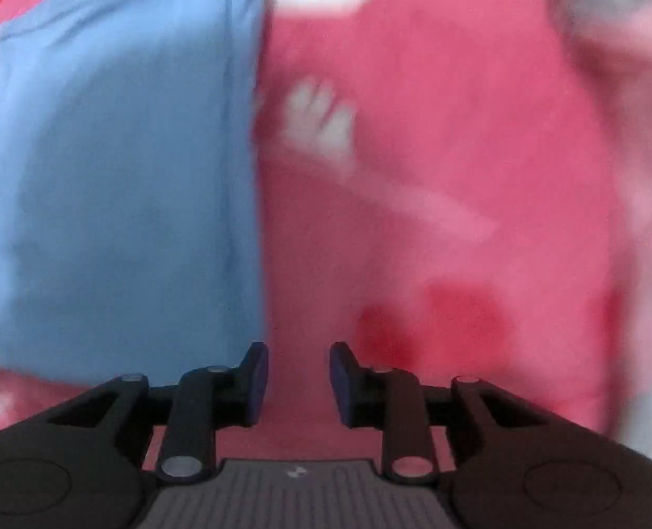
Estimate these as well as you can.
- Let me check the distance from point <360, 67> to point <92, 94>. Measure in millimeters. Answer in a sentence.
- As the crow flies, point <360, 67> to point <92, 94> is 183 millimetres.
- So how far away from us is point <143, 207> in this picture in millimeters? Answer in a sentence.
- The camera's distance to point <143, 207> comes out to 209 millimetres.
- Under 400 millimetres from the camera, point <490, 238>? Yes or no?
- Yes
